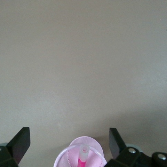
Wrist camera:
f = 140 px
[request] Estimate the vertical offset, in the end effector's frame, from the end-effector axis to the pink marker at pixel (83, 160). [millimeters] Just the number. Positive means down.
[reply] 71
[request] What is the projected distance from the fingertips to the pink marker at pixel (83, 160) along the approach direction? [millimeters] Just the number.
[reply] 56
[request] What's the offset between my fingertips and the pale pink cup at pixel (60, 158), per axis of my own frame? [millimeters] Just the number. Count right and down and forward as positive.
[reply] -20, 71, 61
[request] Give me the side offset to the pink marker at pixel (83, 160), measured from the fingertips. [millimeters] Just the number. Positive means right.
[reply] 18
